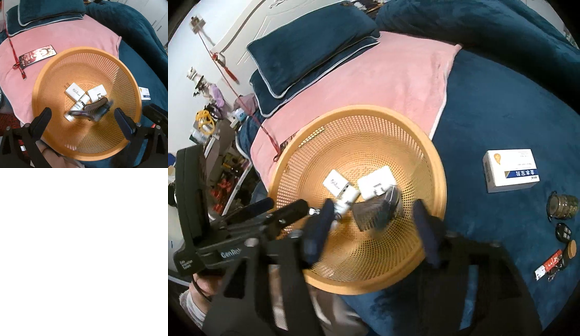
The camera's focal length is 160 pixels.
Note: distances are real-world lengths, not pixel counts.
Next, the distance between the spot at pixel (308, 192) and the spot at pixel (349, 286). No need to be exact.

0.21 m

Quick one: the spot at pixel (349, 286) nearer the lens than the spot at pixel (345, 85)?

Yes

Is the spot at pixel (354, 62) farther from the camera than the spot at pixel (474, 58)?

Yes

Would the spot at pixel (308, 192) be more than 0.13 m from the camera in this shot?

Yes

Tell me how far into the scene the spot at pixel (506, 151) sits, measured from the camera. No need to be exact.

0.19 m

In three-dimensional space, how far apart are the spot at pixel (354, 62) and the spot at pixel (345, 85)? No need to be exact.

0.18 m

From where this photo was taken, how far away is the spot at pixel (298, 114)? No need to be exact.

0.49 m

